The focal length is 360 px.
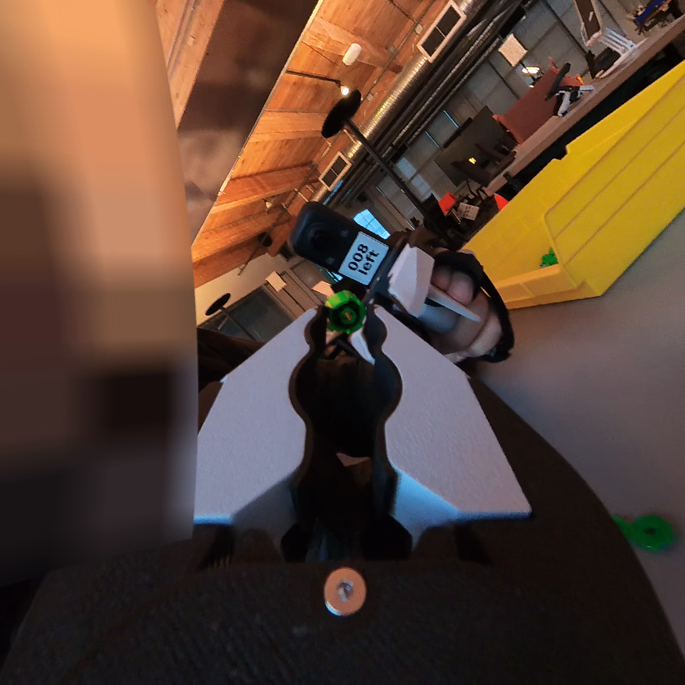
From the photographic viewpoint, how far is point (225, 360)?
433 mm

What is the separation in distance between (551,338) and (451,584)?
1.176ft

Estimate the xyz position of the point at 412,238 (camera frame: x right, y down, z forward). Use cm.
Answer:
(4.5, -6.7, 23.5)

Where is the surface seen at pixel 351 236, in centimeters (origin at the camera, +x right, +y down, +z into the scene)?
(0.7, -8.7, 29.8)

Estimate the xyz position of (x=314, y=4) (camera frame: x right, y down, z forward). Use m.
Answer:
(-0.206, -2.422, 2.597)

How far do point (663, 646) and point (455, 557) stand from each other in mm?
28

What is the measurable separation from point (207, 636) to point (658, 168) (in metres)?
0.48

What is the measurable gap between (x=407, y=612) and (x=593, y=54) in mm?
5658

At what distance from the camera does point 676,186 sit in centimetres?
34.7

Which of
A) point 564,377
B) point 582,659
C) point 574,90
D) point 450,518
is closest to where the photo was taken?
point 582,659

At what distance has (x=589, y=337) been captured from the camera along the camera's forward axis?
0.31 metres

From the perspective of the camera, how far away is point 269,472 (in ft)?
0.23

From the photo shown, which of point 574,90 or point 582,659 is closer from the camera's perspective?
point 582,659

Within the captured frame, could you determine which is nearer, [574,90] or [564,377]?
[564,377]

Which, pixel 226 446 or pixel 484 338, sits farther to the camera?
pixel 484 338

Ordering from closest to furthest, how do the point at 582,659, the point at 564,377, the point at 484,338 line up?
the point at 582,659 < the point at 484,338 < the point at 564,377

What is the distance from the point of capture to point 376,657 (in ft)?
0.14

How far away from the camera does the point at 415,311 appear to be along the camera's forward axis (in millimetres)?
166

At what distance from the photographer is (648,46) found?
1205 mm

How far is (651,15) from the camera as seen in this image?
4.18 metres

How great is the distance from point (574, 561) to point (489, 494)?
15 mm

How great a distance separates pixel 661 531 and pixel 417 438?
155mm

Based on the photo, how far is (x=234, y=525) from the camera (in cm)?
6.3
